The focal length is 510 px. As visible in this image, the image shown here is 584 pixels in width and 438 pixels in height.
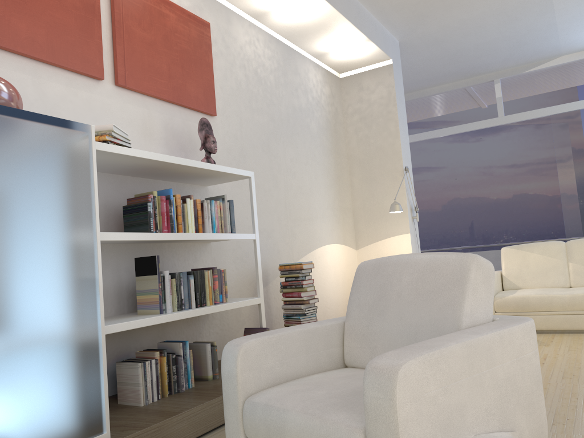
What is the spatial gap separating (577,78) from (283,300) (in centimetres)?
699

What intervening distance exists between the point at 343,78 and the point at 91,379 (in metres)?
5.27

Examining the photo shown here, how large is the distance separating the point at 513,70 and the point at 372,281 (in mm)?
6921

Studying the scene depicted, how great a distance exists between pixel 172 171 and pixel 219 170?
314mm

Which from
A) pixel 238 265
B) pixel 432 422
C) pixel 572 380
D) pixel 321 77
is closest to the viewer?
pixel 432 422

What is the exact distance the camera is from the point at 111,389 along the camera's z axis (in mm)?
3022

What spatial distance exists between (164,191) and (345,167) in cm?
362

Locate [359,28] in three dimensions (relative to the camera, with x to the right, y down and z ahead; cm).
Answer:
(71, -201, 534)

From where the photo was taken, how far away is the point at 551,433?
228cm

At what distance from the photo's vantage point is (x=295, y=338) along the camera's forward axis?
2.15 metres

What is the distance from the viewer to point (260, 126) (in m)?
4.78

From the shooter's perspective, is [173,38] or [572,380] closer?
[572,380]

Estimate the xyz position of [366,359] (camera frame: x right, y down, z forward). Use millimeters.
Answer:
(318, 601, 2164)

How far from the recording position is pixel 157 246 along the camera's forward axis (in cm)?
347

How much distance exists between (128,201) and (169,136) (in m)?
0.85

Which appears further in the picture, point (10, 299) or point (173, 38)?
point (173, 38)

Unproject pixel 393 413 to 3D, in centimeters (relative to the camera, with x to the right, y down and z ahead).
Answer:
(27, 52, 136)

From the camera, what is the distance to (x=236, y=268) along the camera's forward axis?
4204mm

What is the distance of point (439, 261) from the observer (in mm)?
2037

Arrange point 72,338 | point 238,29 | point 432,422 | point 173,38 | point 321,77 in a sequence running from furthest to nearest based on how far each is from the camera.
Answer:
point 321,77
point 238,29
point 173,38
point 72,338
point 432,422

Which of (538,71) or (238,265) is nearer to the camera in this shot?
(238,265)

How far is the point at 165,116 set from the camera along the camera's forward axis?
3.68 meters

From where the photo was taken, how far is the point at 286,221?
4.98 metres
